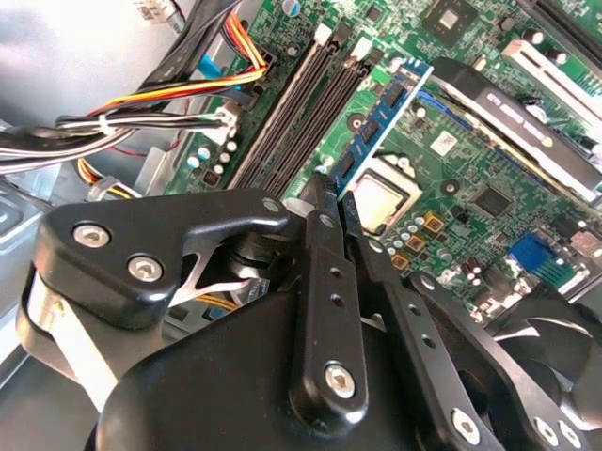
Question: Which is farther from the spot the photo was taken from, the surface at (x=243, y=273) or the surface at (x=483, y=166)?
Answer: the surface at (x=483, y=166)

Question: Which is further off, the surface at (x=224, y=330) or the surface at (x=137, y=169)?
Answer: the surface at (x=137, y=169)

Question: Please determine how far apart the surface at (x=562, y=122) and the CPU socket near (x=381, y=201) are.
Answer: ~4.5 inches

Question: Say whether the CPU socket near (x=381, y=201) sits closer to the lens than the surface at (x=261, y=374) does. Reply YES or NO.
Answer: NO

